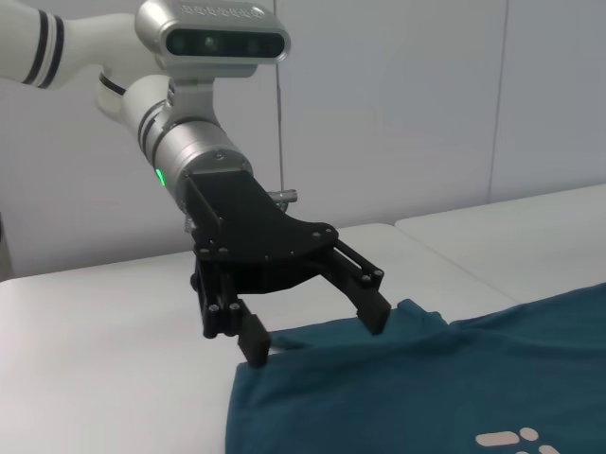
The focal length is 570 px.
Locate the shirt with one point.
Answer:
(397, 396)

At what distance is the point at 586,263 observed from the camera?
777 mm

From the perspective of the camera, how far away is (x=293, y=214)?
92.6 cm

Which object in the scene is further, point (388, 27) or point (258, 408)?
point (388, 27)

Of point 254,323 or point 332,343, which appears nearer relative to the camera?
point 254,323

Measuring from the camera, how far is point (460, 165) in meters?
0.993

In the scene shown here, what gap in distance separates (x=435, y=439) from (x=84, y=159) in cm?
59.2

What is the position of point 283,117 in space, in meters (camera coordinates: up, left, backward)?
(0.167, 0.038, -0.860)

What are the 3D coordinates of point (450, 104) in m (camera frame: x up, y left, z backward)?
(0.204, -0.230, -0.941)

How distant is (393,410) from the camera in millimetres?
494

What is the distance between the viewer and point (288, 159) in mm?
888

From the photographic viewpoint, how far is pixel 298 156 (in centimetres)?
89.1

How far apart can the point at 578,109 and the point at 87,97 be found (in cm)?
81.1

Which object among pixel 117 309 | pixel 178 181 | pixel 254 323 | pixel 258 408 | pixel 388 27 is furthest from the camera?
pixel 388 27

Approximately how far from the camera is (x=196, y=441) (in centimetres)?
47.7

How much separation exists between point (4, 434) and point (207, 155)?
0.997 feet

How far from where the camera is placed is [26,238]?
81.1 centimetres

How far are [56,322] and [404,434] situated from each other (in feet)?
1.382
